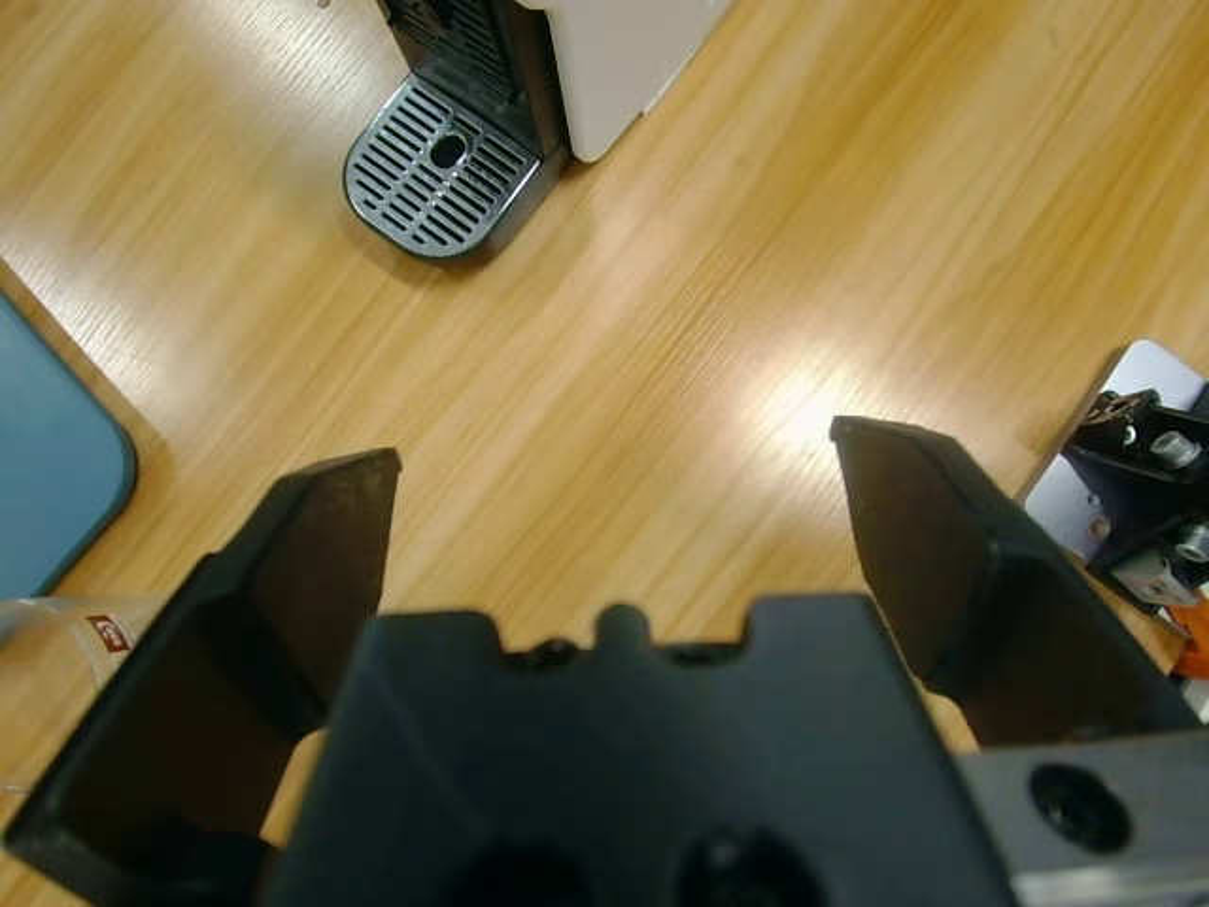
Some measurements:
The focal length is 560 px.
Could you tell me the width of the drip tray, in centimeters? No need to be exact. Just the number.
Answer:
9
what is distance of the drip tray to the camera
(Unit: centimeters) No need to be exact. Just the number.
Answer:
27
